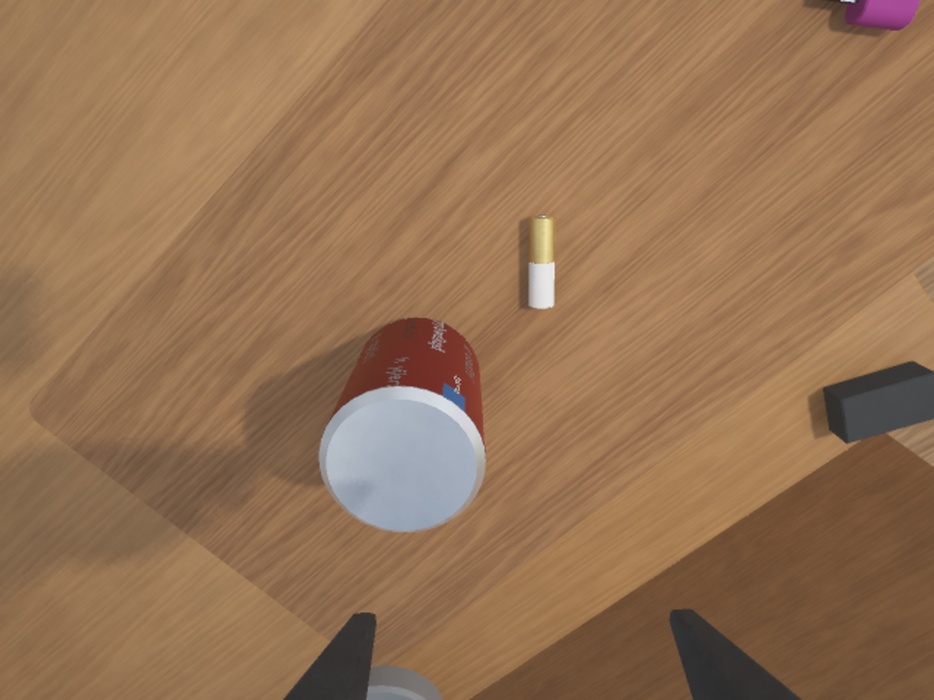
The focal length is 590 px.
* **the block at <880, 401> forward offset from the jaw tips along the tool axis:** 220 mm
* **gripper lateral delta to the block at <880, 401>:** 231 mm to the right
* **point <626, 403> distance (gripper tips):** 260 mm
